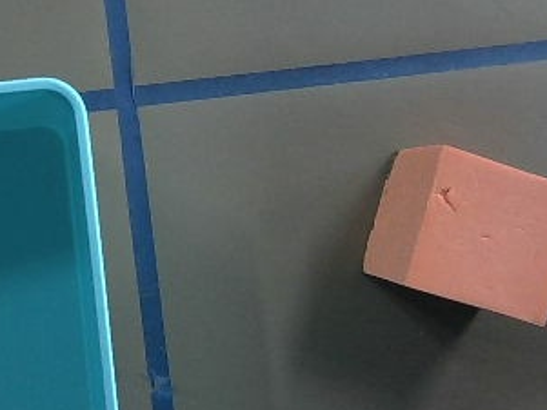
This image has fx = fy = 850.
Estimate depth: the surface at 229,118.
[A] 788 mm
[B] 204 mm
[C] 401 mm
[C] 401 mm
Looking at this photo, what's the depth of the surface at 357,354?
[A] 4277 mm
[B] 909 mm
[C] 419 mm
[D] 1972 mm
[C] 419 mm
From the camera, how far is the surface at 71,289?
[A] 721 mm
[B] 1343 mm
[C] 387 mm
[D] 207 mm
[C] 387 mm
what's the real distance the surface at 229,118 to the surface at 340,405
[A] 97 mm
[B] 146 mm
[B] 146 mm
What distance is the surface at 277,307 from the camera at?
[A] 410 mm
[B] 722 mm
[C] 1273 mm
[A] 410 mm
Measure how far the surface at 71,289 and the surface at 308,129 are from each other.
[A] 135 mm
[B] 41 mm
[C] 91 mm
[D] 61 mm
[A] 135 mm
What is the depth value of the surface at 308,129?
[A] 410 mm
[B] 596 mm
[A] 410 mm
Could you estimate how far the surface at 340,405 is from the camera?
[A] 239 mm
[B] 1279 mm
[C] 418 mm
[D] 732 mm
[C] 418 mm
